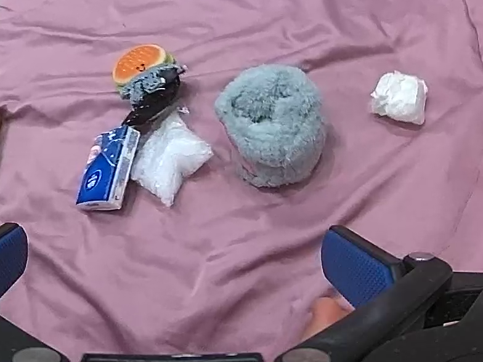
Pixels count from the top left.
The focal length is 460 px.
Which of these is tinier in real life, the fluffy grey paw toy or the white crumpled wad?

The white crumpled wad.

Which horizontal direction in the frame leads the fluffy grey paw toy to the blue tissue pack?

Left.

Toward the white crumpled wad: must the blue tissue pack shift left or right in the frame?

Right.

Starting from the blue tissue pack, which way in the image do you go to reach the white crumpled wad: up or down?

Up.

